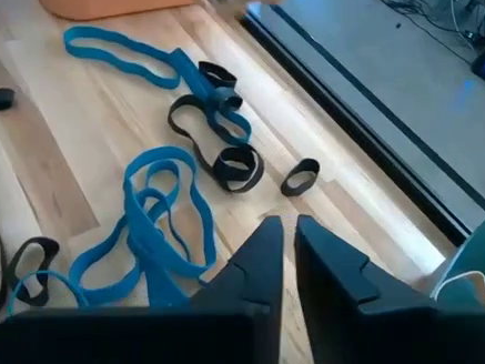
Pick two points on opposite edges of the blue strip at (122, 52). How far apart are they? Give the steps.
True span ≈ 18.4 cm
Edge pixels: (63, 34), (205, 78)
Apparent span = sqrt((205 - 63)^2 + (78 - 34)^2) = 149 px
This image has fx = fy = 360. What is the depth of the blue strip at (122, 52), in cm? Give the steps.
Depth = focal length * true span / apparent span = 360 * 18.4 / 149 = 44.5 cm
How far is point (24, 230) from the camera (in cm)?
30.2
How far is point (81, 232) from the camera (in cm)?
31.4
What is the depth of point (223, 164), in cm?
36.2
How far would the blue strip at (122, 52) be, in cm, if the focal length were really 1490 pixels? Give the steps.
Depth = focal length * true span / apparent span = 1490 * 18.4 / 149 = 184.0 cm
